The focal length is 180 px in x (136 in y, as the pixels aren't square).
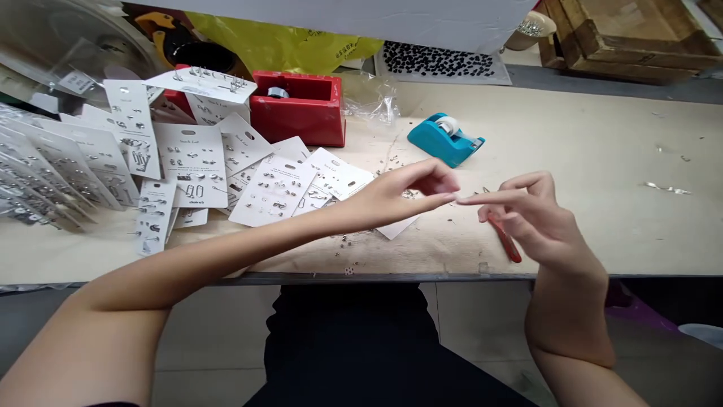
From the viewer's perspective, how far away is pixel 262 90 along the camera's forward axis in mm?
240

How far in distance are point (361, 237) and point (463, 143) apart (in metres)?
0.252

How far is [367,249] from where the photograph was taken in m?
0.267

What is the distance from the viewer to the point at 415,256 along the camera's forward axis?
270mm

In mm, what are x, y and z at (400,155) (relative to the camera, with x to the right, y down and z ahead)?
(61, -114, 319)

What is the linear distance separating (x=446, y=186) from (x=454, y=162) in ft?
0.568

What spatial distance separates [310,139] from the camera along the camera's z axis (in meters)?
0.299

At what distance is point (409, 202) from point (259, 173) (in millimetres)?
207

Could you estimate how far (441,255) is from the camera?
0.898 feet

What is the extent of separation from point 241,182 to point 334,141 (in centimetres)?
16.4

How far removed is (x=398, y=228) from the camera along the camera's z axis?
0.270 m

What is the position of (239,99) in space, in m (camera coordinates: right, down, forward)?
(-0.127, -0.139, 0.178)

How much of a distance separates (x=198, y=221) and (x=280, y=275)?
0.143 metres

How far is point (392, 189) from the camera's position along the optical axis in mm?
153

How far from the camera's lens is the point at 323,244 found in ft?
0.860

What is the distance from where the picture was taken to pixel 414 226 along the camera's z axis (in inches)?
11.09

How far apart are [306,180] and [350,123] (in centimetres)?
17.4

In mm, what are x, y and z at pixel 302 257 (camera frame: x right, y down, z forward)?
(-90, 102, 254)
